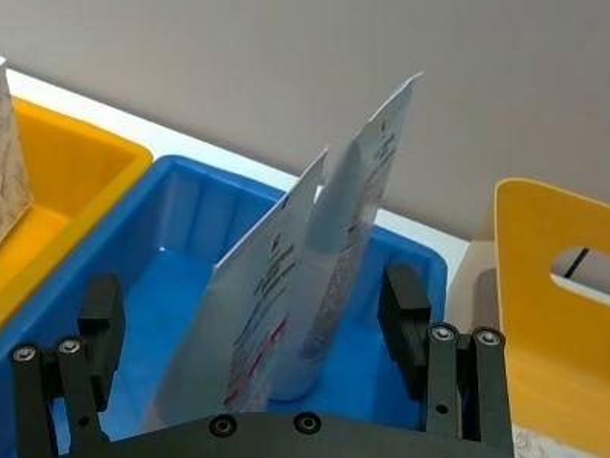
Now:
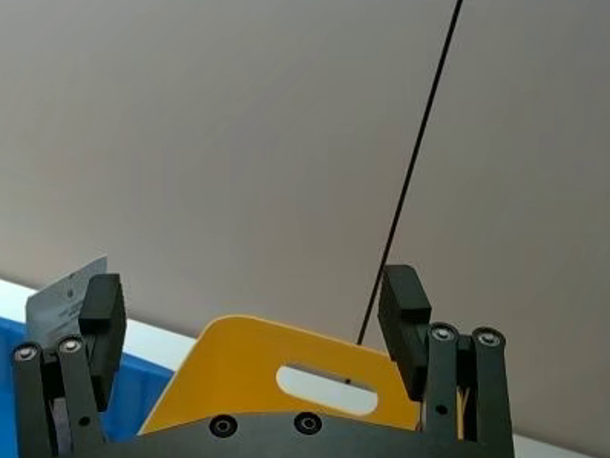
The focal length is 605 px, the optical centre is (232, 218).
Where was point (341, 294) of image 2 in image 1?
[609, 166]
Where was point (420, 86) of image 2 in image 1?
out of view
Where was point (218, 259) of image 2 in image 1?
[444, 107]
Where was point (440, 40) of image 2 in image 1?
out of view
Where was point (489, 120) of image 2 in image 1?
out of view
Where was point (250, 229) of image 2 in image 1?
[504, 67]
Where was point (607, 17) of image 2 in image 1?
out of view
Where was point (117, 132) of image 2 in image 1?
out of view
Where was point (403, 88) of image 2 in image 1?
out of view
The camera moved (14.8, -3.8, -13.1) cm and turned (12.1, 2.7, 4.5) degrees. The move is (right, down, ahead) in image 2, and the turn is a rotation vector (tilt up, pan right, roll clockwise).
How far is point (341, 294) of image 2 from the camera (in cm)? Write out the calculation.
Same point in image 1: (609, 166)
Lens distortion: small
Without the rotation = (609, 166) rotated by (-12.1, -2.7, -4.5) degrees = (570, 266)
Shift in x = 570 − 341 = 229 px
Pixels from centre = 570 − 232 = 338 px
Depth = (focal length × move right − pixels from centre × move ahead) ÷ shift = (605 × 14.8 − 338 × (-13.1)) ÷ 229 = (8954 − (-4427.8)) ÷ 229 = 13381.8 ÷ 229 = 58.4 cm
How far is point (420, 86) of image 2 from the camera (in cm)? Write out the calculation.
Same point in image 1: out of view, so can't triangulate
Depth by eye ≈ 48.7 cm
